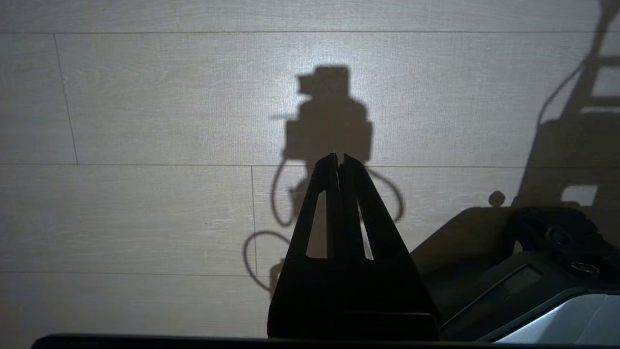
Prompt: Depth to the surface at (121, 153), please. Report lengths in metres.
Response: 0.493 metres

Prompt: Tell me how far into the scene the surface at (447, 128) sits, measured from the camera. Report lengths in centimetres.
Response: 47.1 centimetres

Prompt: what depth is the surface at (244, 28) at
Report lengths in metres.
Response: 0.444 metres

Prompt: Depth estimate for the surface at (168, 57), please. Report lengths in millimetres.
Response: 456 millimetres

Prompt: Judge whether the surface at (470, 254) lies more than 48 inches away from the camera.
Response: no

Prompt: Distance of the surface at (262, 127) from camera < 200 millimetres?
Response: no

